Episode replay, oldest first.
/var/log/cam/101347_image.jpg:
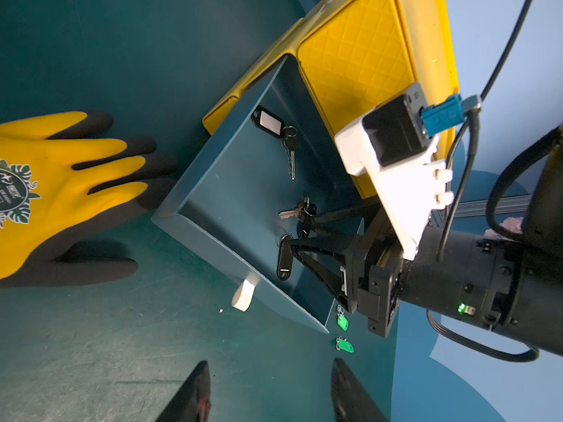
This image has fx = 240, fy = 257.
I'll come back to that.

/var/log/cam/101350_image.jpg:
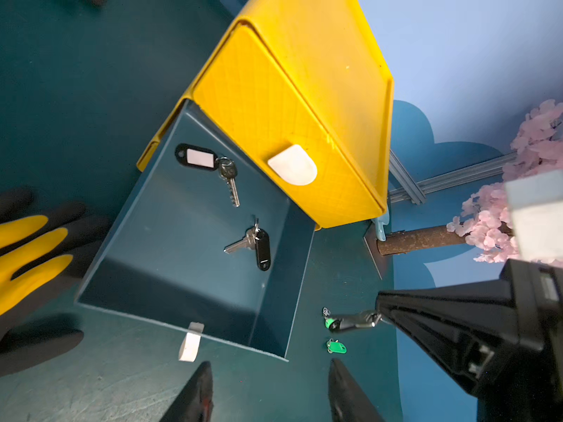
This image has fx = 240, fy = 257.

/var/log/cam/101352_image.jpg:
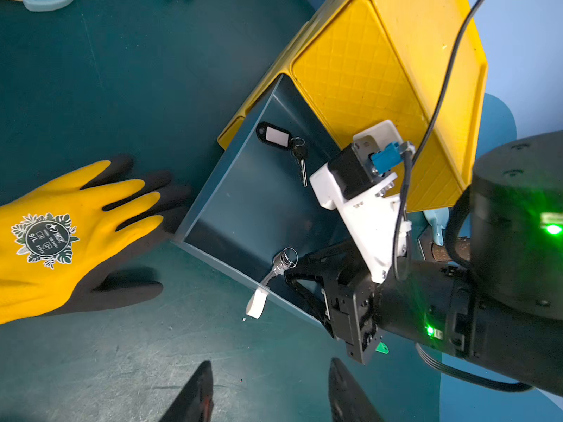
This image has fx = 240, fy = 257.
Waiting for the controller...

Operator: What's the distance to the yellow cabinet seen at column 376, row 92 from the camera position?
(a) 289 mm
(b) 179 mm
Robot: (b)
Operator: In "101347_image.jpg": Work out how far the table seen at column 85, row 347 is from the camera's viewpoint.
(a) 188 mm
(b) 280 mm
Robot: (a)
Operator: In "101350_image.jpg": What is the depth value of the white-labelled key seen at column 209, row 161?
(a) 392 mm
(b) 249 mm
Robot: (b)
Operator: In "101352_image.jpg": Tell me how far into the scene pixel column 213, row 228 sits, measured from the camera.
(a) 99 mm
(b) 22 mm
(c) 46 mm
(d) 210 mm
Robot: (d)
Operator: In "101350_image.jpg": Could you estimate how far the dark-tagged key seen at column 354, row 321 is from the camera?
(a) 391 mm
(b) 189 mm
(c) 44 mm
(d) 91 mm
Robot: (b)
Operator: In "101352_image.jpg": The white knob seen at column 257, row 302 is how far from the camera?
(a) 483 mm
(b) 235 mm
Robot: (b)
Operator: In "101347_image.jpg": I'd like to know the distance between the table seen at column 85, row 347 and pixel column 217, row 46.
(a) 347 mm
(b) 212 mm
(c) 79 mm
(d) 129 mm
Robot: (a)
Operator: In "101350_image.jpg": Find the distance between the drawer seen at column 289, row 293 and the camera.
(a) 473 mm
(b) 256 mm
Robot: (b)
